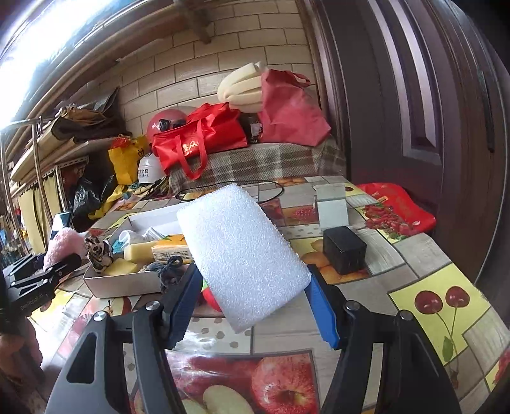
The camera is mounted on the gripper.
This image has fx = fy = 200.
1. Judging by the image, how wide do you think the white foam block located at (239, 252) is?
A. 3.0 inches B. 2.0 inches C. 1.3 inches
B
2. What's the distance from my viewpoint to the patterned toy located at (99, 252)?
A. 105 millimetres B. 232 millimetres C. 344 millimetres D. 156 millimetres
B
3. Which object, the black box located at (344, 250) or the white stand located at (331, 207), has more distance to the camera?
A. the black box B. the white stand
B
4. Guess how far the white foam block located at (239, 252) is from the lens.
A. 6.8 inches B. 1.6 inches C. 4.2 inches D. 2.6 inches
C
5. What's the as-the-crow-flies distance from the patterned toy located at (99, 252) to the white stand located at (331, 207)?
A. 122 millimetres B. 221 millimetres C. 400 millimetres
C
